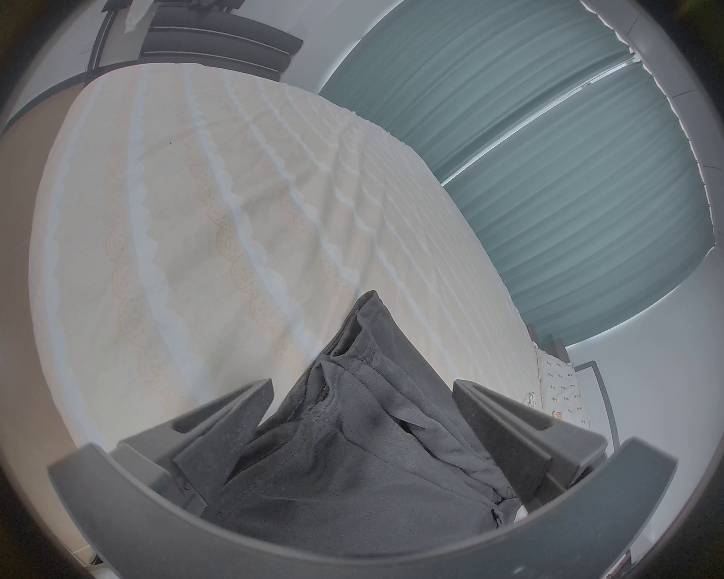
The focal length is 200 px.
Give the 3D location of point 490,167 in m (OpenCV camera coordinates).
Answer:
(0.928, -0.878, 1.102)

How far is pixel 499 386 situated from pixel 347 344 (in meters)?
0.427

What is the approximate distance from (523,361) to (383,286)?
889 mm

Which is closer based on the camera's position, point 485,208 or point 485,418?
point 485,418

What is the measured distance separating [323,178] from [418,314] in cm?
22.4

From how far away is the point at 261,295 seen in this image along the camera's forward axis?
132 millimetres

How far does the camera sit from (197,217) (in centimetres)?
11.6

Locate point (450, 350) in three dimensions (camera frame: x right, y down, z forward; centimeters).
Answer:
(13.3, 9.1, 27.1)

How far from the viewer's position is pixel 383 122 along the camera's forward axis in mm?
1333

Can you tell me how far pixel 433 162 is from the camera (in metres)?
1.301

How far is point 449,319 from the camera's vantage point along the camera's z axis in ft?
1.021

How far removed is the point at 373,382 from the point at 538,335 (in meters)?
2.079

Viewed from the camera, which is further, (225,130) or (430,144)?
(430,144)

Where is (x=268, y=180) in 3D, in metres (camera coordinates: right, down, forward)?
(-0.098, -0.116, 0.179)

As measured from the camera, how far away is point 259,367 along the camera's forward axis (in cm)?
11.0

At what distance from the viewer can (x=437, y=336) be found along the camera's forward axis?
263mm

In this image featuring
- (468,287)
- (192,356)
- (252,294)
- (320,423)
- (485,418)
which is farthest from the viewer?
(468,287)

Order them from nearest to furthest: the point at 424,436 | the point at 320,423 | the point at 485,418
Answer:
the point at 485,418
the point at 320,423
the point at 424,436

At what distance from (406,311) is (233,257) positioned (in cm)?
19.4

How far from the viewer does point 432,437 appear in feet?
0.493

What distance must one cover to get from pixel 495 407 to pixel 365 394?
3.56 inches

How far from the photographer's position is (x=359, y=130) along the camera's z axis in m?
0.475
